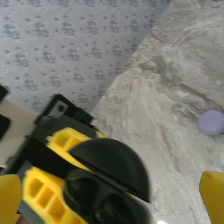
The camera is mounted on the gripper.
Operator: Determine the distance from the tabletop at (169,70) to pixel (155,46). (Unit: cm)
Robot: 13.4cm
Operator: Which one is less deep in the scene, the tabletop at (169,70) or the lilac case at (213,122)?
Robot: the lilac case
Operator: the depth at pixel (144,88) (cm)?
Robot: 54.8cm
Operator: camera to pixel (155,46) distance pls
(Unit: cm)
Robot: 60.1cm
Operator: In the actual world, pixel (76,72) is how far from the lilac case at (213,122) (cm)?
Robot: 50.1cm
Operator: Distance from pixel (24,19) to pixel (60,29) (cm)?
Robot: 11.1cm
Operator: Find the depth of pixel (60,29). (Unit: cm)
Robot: 60.1cm
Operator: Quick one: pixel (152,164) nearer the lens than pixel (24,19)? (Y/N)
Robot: Y
